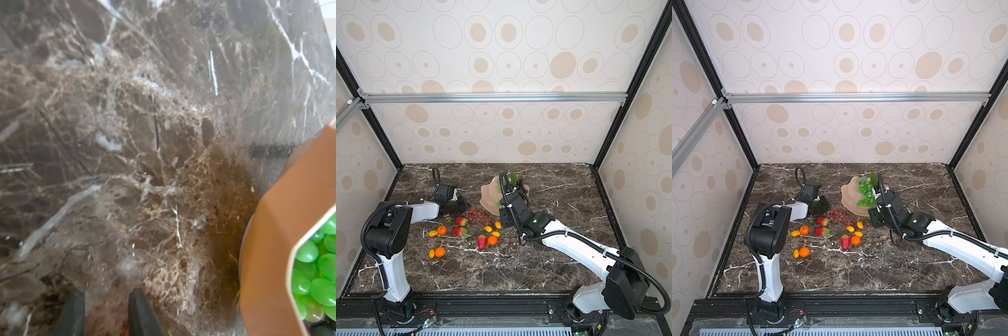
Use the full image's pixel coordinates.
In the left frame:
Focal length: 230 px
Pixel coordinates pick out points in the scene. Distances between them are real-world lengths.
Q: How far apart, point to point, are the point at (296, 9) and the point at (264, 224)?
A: 23.0 cm
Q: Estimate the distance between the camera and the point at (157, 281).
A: 13.2 cm
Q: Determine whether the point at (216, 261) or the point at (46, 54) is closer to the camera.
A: the point at (46, 54)
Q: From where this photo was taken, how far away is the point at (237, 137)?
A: 19.6 cm
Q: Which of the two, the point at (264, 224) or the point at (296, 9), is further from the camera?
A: the point at (296, 9)
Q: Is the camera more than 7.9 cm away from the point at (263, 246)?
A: yes
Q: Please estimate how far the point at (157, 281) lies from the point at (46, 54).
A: 12.0 cm
